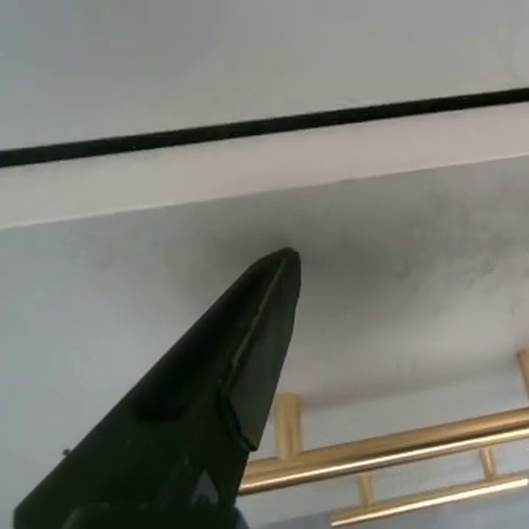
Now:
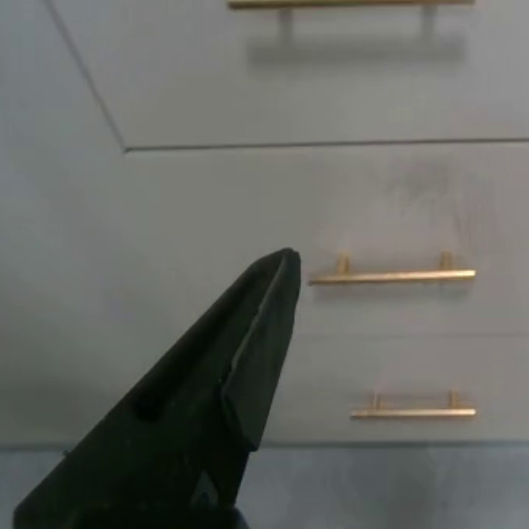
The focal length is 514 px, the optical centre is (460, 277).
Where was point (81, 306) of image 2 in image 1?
out of view
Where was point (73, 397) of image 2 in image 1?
out of view
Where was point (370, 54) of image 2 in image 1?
out of view
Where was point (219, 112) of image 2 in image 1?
out of view
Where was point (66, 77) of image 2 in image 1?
out of view
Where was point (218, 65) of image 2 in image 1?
out of view
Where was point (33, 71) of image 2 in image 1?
out of view
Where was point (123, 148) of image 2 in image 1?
out of view
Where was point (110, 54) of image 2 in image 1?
out of view
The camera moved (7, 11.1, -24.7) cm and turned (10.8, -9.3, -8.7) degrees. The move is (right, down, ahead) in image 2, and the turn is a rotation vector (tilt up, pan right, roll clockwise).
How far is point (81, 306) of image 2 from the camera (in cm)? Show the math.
Match in image 1: out of view, so can't triangulate
Estimated depth ≈ 55.3 cm
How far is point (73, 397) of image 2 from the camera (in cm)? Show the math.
Match in image 1: out of view, so can't triangulate
Estimated depth ≈ 69.5 cm
